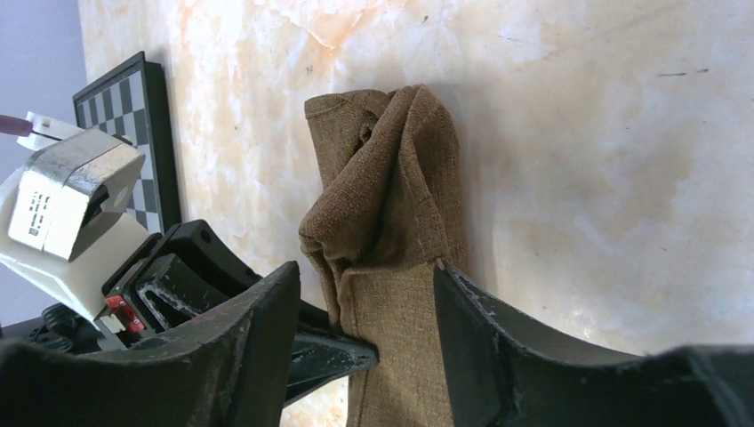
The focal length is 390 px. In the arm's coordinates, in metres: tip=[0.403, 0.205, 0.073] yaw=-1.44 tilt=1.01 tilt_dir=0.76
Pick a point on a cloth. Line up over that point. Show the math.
Cloth: pixel (383, 221)
Going straight down, the gripper lands at: (414, 256)
Offset right in the picture ≈ -0.017 m
Offset up in the picture ≈ 0.014 m
Picture right, in the arm's axes = (cos(yaw), sin(yaw)) = (cos(-1.44), sin(-1.44)) = (0.130, -0.991)
Picture up, in the arm's axes = (-sin(yaw), cos(yaw)) = (0.991, 0.130)
Move = offset right · picture right + offset up · picture up = -0.017 · (0.130, -0.991) + 0.014 · (0.991, 0.130) = (0.012, 0.019) m
Goal = tip + move = (0.403, 0.205) + (0.012, 0.019) = (0.415, 0.224) m
Distance to move = √(0.012² + 0.019²) = 0.022 m
Lined up already (within 0.02 m)? 0.022 ≥ 0.02, so no
